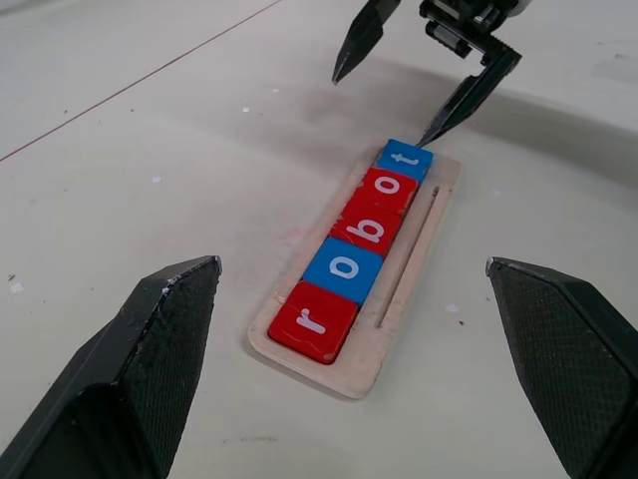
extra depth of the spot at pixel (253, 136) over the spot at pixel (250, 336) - 9.5 cm
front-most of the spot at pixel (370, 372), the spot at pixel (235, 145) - the spot at pixel (370, 372)
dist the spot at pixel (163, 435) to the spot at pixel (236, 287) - 12.2 cm
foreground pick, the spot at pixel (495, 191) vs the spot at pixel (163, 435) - the spot at pixel (163, 435)
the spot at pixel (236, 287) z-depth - 19.1 cm
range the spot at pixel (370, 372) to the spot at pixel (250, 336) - 5.4 cm
